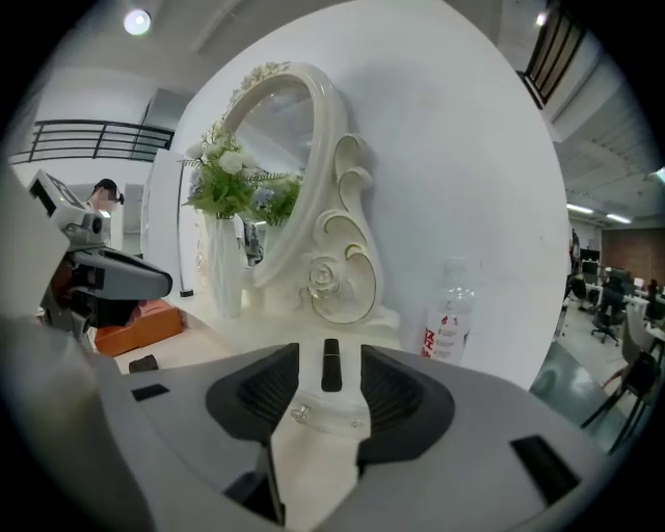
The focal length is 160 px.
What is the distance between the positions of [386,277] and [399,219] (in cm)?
9.4

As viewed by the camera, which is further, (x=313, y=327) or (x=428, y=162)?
(x=313, y=327)

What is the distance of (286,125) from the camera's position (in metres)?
0.316

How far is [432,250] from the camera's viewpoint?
0.206 m

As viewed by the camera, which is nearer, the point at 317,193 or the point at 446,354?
the point at 446,354

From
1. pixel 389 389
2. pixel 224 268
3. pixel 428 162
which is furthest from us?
pixel 224 268

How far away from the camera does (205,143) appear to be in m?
0.192

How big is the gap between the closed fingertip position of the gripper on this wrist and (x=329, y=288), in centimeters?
13.4

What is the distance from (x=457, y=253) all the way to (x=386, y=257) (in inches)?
4.27

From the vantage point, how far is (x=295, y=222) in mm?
263

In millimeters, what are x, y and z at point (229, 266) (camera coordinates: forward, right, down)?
(286, -200, -6)

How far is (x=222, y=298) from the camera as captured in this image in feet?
0.944

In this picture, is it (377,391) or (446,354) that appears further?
(446,354)

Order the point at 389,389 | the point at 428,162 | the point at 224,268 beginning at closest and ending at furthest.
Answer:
1. the point at 389,389
2. the point at 428,162
3. the point at 224,268

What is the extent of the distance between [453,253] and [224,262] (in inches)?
15.65

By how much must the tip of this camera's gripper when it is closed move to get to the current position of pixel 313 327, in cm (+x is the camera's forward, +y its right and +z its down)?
(17.5, -2.1, 5.6)

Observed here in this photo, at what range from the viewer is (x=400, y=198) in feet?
0.715

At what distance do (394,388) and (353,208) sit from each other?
223mm

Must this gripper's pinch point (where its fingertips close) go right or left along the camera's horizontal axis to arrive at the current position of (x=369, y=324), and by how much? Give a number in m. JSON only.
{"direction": "right", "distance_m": 0.071}

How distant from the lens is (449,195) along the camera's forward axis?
18.5 centimetres

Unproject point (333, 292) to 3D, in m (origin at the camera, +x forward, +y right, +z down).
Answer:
(0.241, 0.007, 0.036)

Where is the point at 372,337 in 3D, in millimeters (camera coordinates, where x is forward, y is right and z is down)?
(233, 70, 108)

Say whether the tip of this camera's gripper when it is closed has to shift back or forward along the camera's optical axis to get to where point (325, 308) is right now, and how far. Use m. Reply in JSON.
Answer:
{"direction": "forward", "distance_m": 0.155}

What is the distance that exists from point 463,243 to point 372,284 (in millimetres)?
150

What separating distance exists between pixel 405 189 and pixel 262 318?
1.188 feet

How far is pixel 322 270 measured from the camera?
245 millimetres

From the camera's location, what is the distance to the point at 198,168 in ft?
0.783
